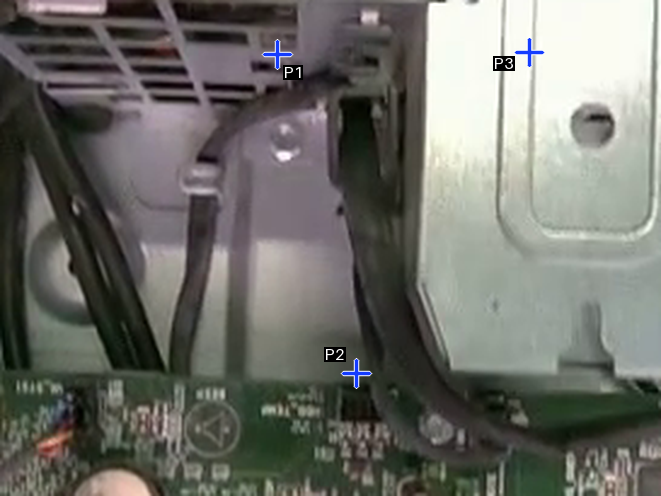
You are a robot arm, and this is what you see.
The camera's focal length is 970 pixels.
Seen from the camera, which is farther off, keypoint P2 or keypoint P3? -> keypoint P2
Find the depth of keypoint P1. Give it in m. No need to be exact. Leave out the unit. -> 0.18
